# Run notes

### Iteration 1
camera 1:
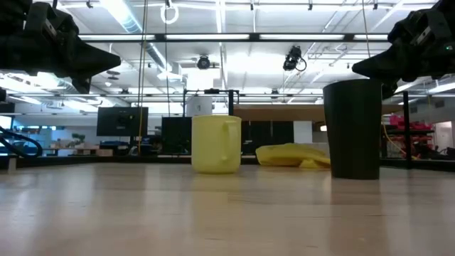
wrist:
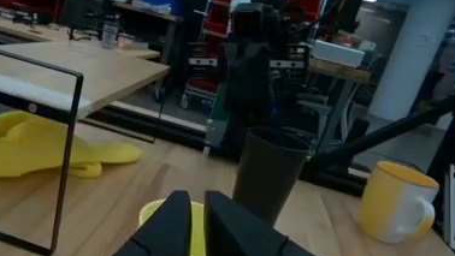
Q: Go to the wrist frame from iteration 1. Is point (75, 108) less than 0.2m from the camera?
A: nope

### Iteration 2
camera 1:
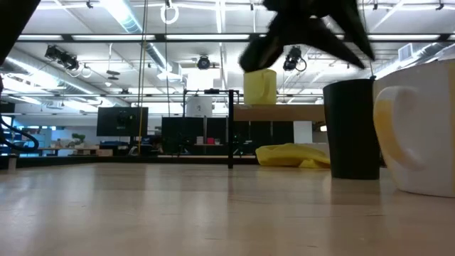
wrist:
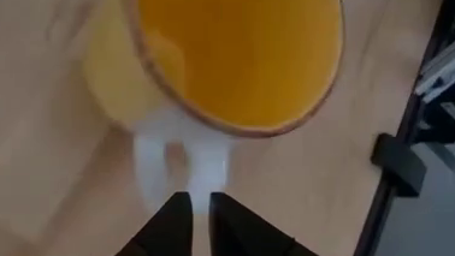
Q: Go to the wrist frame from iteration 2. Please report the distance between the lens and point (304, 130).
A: Approximately 0.28m.
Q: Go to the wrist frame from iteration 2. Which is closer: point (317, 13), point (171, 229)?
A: Point (171, 229) sits closer.
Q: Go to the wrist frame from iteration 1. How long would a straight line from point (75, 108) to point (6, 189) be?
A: 0.19m or so.
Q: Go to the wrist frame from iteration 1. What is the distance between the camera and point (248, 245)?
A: Its depth is about 0.07m.
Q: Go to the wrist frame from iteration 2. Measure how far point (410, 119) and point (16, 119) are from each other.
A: Estimated: 0.31m.
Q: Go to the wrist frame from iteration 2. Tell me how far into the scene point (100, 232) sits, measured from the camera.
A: Close to 0.19m.
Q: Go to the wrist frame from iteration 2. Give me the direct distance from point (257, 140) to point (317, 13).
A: ~0.11m
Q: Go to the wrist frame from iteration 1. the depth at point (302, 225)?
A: Its depth is about 0.58m.
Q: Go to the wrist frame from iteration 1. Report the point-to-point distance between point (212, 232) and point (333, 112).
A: 2.75m
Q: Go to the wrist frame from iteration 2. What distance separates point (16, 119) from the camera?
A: That's 0.18m.
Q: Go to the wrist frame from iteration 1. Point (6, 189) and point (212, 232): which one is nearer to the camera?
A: Pretty sure it's point (212, 232).
